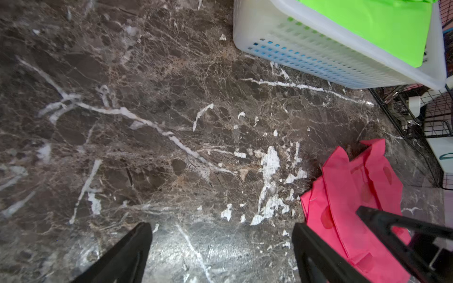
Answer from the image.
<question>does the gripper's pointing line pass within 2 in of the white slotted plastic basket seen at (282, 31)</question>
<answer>No</answer>
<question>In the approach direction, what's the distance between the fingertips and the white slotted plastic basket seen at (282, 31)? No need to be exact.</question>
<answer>Approx. 13 cm.</answer>
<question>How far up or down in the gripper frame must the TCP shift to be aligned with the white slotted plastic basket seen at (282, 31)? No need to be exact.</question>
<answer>Up by 11 cm.</answer>
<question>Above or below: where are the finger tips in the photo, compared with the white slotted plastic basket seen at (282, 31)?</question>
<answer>Below.</answer>
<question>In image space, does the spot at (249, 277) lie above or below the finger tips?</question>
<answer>Below.</answer>
